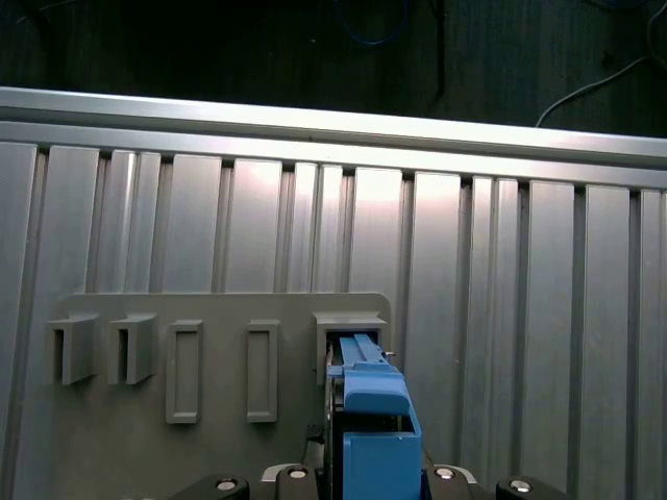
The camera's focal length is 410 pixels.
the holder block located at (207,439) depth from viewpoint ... 25.0 cm
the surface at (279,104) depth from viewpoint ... 112.8 cm
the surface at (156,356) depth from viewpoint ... 24.8 cm
